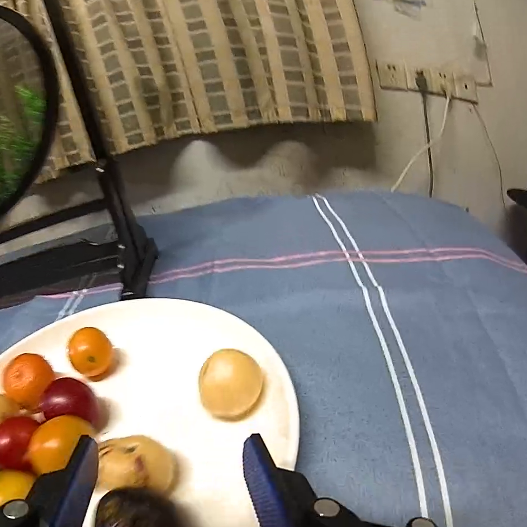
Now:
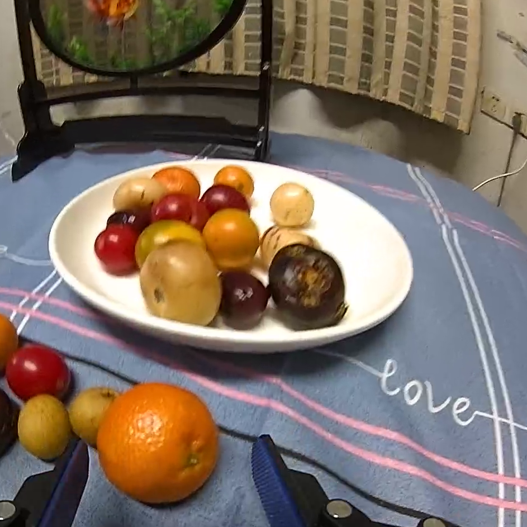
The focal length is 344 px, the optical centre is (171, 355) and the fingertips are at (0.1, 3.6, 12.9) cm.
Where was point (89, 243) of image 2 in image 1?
out of view
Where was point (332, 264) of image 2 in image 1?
[156, 517]
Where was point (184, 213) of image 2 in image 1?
[16, 447]
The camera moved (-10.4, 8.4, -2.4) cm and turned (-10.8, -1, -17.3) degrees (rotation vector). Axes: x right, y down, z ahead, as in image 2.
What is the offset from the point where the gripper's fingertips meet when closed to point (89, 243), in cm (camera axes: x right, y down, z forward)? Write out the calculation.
In image 1: out of view, so can't triangulate
Depth by eye: about 23.9 cm
Right of the camera: about -6.1 cm
Down from the camera: about -8.3 cm
Offset = (right, down, depth) - fingertips = (-6.1, -8.3, 23.9) - (0.1, 3.6, 12.9) = (-6.2, -11.9, 11.0) cm
Between the fingers? no
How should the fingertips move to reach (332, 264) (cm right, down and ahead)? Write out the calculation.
In image 1: (156, 517)
Lens distortion: too large to triangulate
Depth by eye: about 16.2 cm
Right of the camera: about 8.4 cm
Down from the camera: about -4.8 cm
Offset = (right, down, depth) - fingertips = (8.4, -4.8, 16.2) - (0.1, 3.6, 12.9) = (8.3, -8.4, 3.3) cm
Between the fingers? no
